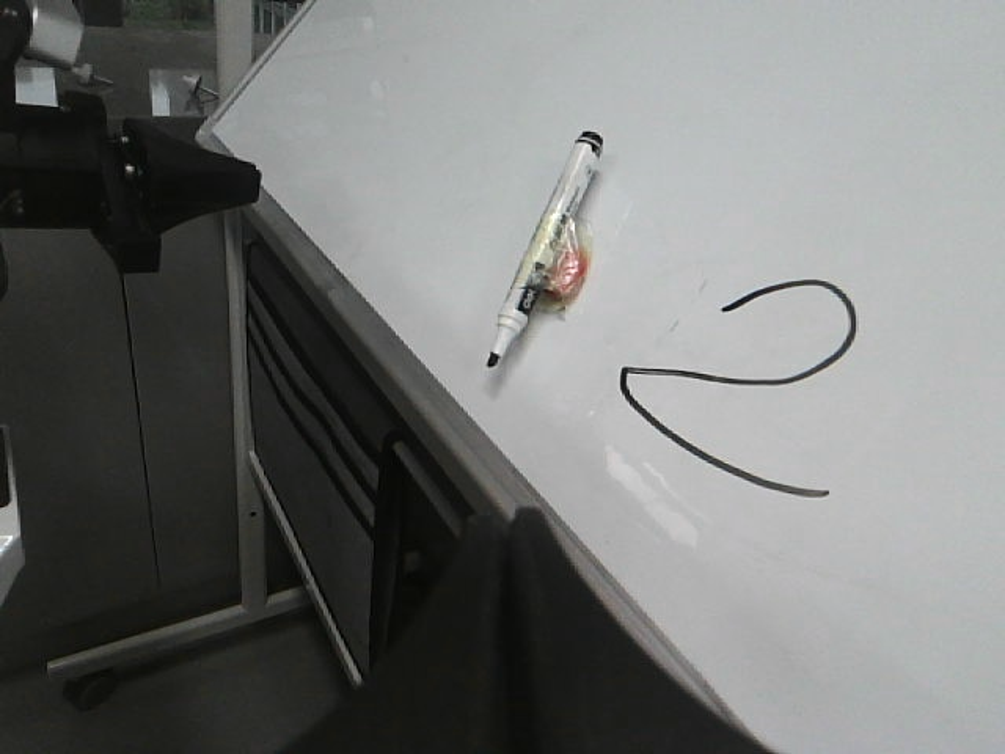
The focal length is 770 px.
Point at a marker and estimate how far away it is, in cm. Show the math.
Pixel: (542, 252)
Edges: (493, 365), (594, 133)
Size in pixels = √((594 - 493)² + (365 - 133)²) = 253 px
Physical size ≈ 13.6 cm
Depth = focal length · physical size / size in pixels = 770 · 13.6 / 253 = 41.4 cm
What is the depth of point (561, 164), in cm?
44.9
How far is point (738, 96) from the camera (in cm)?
38.5
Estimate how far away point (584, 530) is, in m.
0.33
